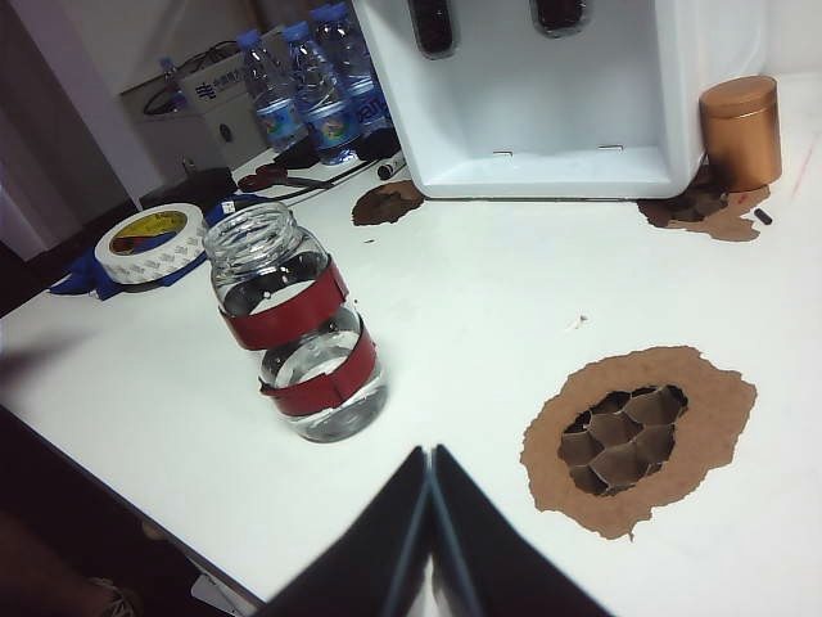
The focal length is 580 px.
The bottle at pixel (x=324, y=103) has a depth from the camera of 720 mm.
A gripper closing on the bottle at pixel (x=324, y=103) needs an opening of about 60 mm.
